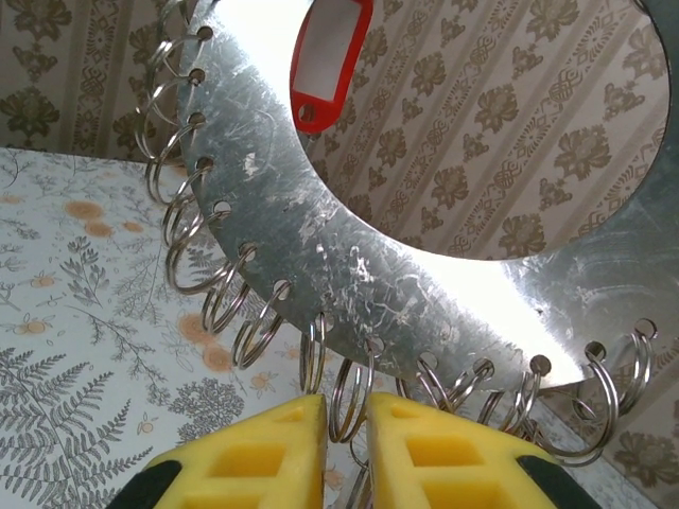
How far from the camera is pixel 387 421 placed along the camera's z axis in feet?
0.24

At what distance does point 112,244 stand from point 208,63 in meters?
0.41

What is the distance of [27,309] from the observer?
336mm

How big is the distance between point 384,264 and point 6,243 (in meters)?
0.44

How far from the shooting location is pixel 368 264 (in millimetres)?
90

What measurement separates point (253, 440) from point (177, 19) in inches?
28.35

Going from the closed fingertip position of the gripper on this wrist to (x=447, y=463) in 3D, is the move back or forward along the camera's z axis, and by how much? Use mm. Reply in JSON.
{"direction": "back", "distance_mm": 22}

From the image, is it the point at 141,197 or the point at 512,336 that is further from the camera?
the point at 141,197

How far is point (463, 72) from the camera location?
0.65 metres

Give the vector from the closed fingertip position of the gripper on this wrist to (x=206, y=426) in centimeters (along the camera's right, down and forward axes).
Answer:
(-10.6, 9.8, 22.5)

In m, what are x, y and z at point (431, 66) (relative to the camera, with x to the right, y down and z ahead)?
(0.149, -0.315, 0.691)

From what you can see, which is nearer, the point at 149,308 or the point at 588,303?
the point at 588,303

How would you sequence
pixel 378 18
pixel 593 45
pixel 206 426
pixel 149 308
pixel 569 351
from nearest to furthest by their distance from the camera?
pixel 569 351 < pixel 206 426 < pixel 149 308 < pixel 593 45 < pixel 378 18

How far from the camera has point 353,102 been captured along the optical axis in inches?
31.86

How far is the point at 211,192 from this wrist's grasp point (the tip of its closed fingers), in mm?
59

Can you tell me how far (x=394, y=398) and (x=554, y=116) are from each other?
0.60 metres

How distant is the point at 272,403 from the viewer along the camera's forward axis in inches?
14.31

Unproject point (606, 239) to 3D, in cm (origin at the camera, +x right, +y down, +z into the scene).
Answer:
(5.6, -0.3, 8.7)

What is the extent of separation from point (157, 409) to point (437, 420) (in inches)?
11.76

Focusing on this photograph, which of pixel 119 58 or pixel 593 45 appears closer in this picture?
pixel 593 45

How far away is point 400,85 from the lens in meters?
0.74

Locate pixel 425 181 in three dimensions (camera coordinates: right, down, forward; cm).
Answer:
(14.2, -12.3, 70.6)

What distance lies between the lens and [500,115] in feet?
2.02

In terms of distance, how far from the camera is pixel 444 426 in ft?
0.24

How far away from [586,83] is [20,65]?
747mm

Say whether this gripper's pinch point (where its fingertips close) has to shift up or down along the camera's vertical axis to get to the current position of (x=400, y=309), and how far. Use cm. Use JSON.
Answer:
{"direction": "up", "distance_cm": 2.4}

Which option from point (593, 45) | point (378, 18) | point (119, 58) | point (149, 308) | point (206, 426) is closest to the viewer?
point (206, 426)
